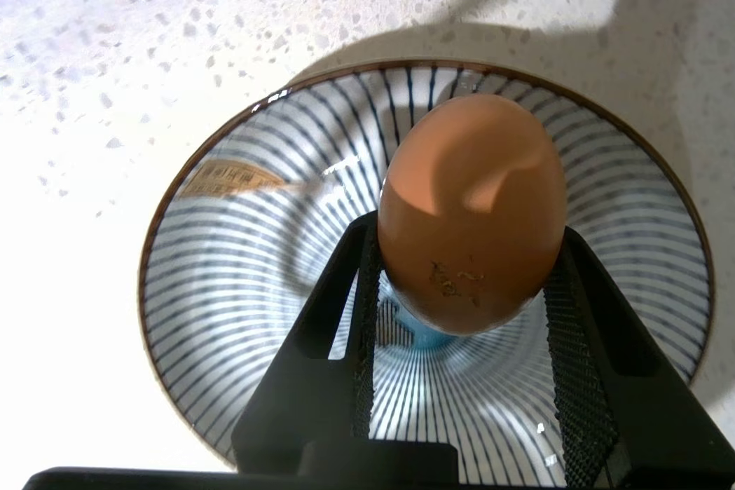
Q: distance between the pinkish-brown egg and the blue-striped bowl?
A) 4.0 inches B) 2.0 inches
A
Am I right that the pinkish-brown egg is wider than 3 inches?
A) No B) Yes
A
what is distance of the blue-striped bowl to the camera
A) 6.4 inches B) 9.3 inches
A
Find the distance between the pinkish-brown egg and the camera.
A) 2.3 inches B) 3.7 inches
B
